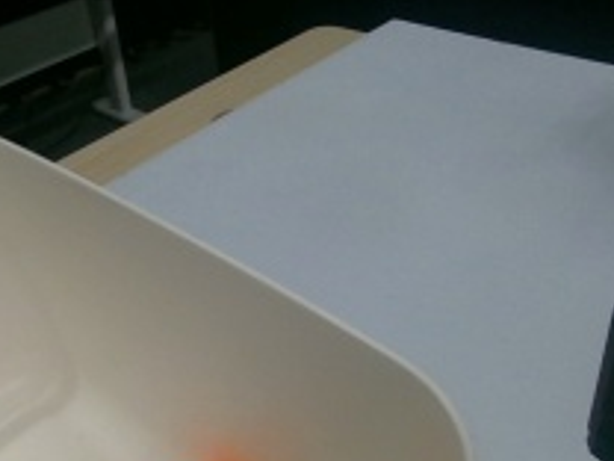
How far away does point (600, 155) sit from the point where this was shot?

Roughly 52.9cm from the viewpoint.

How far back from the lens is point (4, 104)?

Approximately 217.8cm.

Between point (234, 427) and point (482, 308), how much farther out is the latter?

Just about 14.8cm.

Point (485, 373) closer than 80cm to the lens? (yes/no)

yes

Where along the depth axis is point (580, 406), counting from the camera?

33.5cm from the camera.

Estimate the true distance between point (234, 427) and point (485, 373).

It comes to 16.3cm.

